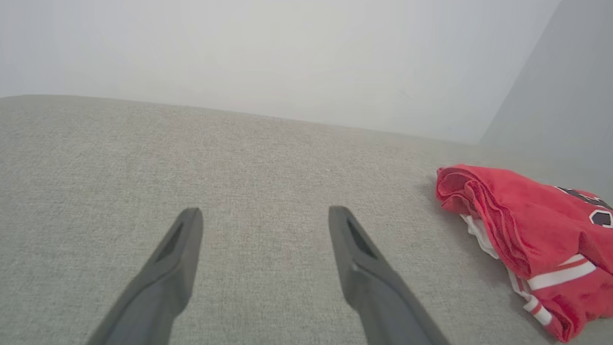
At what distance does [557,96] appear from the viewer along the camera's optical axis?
0.72 m

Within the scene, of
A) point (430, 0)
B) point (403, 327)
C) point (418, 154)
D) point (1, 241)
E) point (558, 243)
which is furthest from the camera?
point (430, 0)

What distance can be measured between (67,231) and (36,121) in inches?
8.35

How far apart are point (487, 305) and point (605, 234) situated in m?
0.14

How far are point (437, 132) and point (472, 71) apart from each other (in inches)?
6.09

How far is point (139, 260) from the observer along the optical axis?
8.31 inches

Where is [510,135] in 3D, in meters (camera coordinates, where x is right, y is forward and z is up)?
(0.488, 0.809, 0.091)

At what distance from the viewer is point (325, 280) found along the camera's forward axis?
9.33 inches

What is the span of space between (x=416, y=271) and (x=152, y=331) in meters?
0.24

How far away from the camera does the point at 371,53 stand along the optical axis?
2.168 feet

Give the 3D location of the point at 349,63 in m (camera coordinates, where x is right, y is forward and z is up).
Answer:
(0.090, 0.665, 0.226)

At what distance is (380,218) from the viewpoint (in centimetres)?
30.5

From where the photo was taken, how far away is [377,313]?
7.3 centimetres

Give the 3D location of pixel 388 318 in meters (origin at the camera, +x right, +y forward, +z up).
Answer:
(0.017, 0.070, -0.031)

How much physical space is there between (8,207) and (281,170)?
0.24m

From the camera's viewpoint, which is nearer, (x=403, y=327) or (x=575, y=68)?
(x=403, y=327)

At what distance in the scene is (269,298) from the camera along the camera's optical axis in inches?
8.46

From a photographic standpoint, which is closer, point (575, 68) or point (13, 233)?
point (13, 233)

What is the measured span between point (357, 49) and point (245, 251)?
0.54 metres

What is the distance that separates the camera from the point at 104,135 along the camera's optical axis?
12.99 inches

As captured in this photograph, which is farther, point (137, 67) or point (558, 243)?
point (137, 67)

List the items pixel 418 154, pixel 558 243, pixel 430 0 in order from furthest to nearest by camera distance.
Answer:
pixel 430 0 → pixel 418 154 → pixel 558 243

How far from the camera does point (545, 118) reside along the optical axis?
74.7cm
